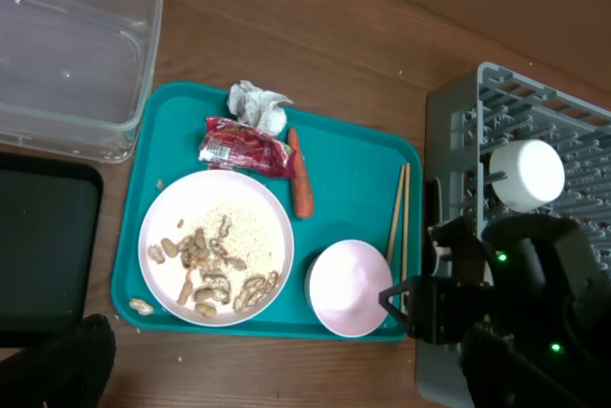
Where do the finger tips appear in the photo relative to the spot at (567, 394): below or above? The finger tips appear above the spot at (567, 394) in the photo.
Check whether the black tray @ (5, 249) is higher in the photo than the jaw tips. Yes.
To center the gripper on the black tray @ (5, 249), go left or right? It's left for the black tray @ (5, 249).
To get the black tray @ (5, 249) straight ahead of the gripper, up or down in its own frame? Move the gripper down.
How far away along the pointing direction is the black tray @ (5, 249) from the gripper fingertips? The black tray @ (5, 249) is 25.1 centimeters ahead.
